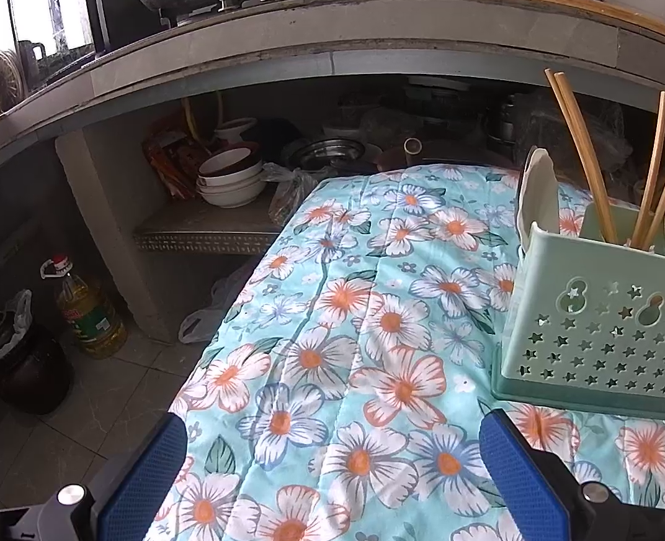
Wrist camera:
(1) Would you say the pale green utensil holder @ (624, 322) is behind the floral cloth @ (332, 415), depth-wise, from the camera's view? Return a boolean.
Solution: false
(2) How far from the camera would you say the oil bottle @ (84, 309) is in inches? No need to be exact.
Solution: roughly 37 inches
(3) Estimate the real-world distance between the pale green utensil holder @ (624, 322) and the concrete counter @ (332, 42). Use inches. No need to be exact.
Solution: roughly 17 inches
(4) What's the depth of the concrete counter @ (332, 42) in this frame in inches? No need to be exact.
Solution: roughly 17 inches
(5) Which is nearer to the camera, would you say: the spot at (121, 206) or the spot at (466, 156)?
Solution: the spot at (466, 156)
(6) Find the distance between the spot at (482, 516) and the camera. Use inches. No need to be exact.
Solution: roughly 7 inches
(7) The spot at (206, 250) closer than 70 inches to the lens? Return a boolean.
Solution: true
